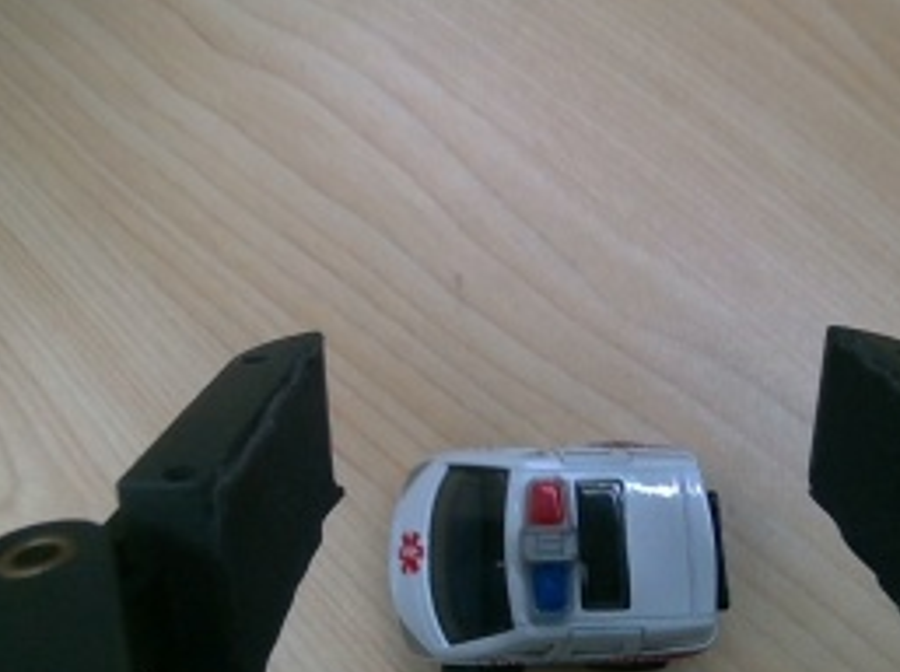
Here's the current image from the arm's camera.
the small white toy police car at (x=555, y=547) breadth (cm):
4
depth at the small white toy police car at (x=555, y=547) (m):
0.13
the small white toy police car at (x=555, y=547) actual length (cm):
6
